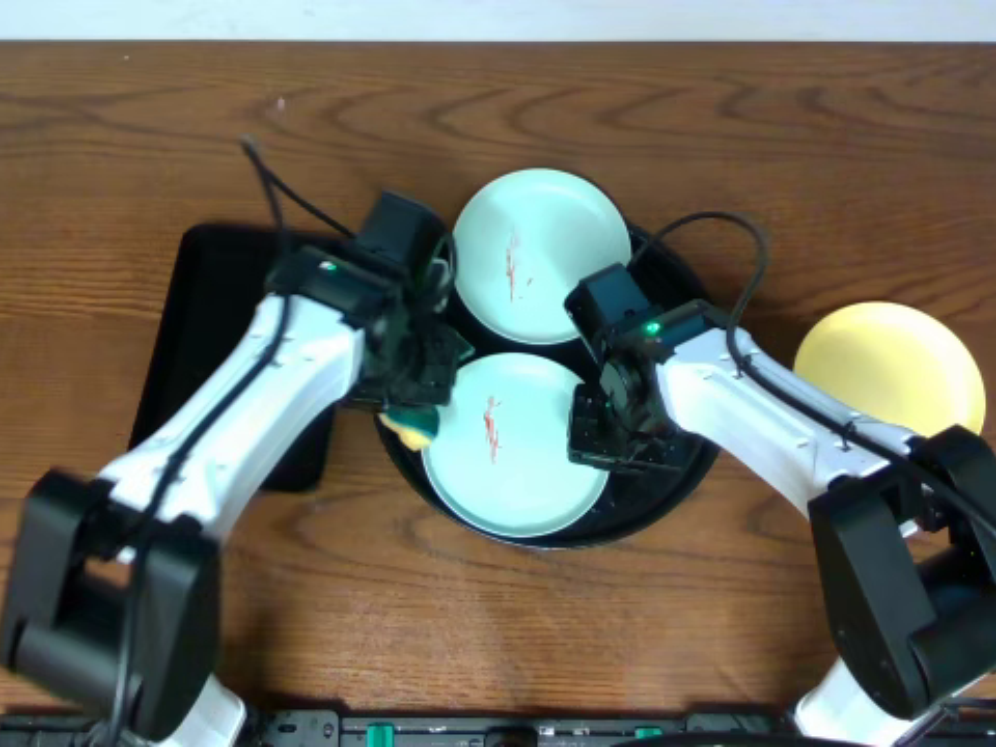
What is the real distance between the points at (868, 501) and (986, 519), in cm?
6.1
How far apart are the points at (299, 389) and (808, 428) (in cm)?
28.1
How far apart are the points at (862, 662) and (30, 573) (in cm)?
41.9
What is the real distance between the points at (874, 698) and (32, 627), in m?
0.43
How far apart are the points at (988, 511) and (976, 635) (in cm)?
6.1
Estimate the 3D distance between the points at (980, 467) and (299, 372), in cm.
35.3
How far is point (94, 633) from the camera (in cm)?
45.7
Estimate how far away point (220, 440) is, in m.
0.48
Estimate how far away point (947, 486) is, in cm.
49.5
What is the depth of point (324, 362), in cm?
54.6
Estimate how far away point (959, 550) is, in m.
0.49
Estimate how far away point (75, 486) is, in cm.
44.4
